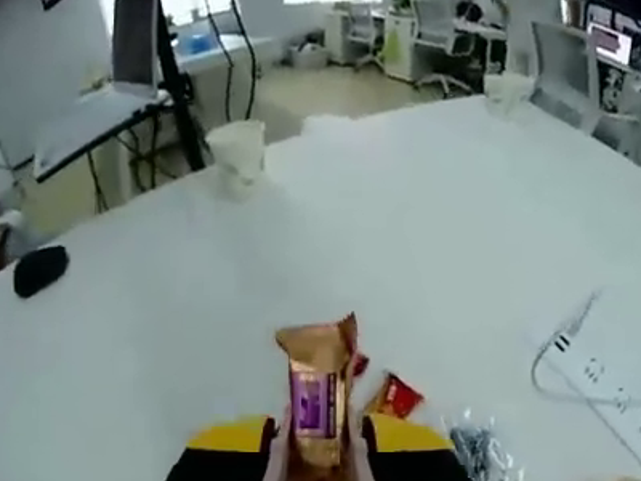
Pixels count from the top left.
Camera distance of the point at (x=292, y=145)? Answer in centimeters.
54.1 cm
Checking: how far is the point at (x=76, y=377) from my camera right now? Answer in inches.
9.5 in
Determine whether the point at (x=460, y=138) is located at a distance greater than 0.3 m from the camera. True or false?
true
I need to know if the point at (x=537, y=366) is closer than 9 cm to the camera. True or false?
false
